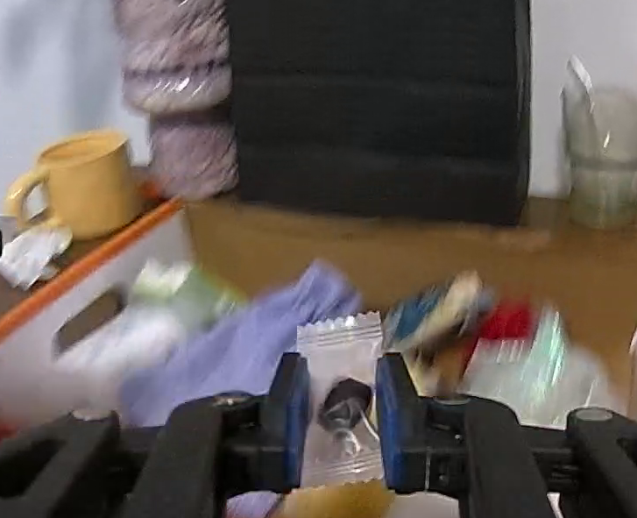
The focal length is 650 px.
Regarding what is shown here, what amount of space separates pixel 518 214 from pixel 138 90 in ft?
1.22

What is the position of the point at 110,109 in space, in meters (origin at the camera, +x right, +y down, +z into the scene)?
(-0.271, -0.191, 0.801)

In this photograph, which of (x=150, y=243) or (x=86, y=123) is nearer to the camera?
(x=150, y=243)

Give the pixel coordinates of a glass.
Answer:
(607, 153)

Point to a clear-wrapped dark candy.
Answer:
[340,339]

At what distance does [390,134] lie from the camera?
524mm

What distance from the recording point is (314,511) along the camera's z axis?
0.23m

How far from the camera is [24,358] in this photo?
34.0 cm

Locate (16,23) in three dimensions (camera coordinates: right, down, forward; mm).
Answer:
(-433, -326, 810)

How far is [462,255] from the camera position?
0.39m

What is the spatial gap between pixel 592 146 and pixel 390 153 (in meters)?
0.18

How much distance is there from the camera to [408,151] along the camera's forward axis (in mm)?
524

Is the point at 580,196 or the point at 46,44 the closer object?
the point at 580,196

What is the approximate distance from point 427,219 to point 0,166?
74.3 centimetres

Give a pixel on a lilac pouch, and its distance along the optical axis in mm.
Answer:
(244,346), 350 mm

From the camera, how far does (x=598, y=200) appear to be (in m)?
0.52

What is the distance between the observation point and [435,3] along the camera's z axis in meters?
0.46

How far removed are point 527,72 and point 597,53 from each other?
0.09 m

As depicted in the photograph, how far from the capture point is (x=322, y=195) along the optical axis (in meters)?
0.57

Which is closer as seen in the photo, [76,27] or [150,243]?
[150,243]
